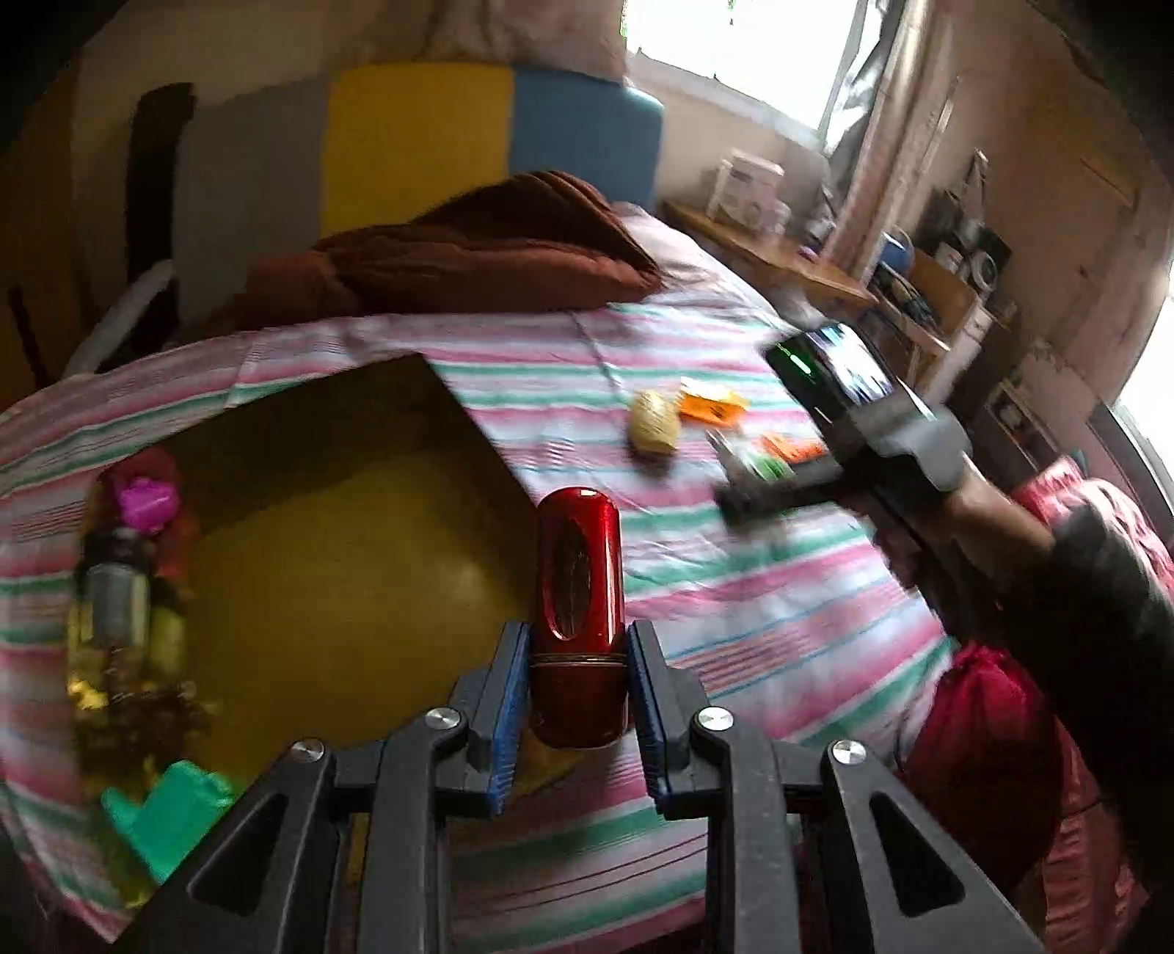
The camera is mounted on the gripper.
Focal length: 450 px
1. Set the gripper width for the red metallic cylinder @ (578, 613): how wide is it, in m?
about 0.023 metres
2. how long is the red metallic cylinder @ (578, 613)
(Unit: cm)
about 7.1 centimetres
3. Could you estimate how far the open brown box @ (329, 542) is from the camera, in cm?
about 24.9 centimetres
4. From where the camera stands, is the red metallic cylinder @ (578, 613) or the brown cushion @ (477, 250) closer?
the red metallic cylinder
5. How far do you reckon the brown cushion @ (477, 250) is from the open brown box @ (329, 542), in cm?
about 37.5 centimetres
